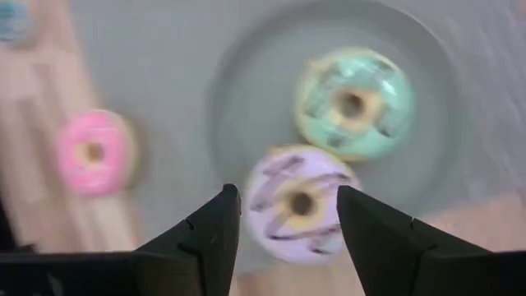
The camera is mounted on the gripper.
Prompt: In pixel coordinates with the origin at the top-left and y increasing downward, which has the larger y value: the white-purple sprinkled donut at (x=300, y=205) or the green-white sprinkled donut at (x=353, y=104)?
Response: The white-purple sprinkled donut

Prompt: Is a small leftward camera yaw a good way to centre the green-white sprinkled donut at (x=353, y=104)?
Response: No

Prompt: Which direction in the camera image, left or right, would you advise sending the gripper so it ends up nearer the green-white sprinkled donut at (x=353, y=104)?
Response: Right

